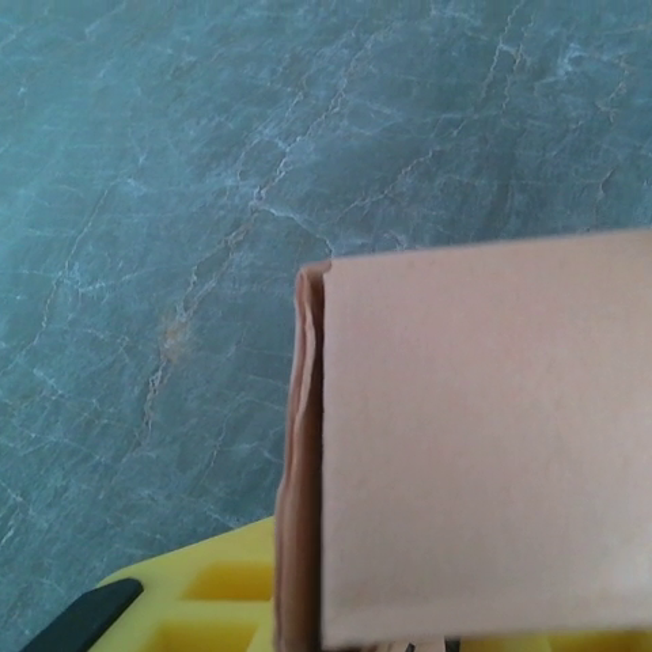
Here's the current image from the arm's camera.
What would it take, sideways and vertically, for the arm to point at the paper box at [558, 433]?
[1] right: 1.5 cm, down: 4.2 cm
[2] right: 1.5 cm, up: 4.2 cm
2
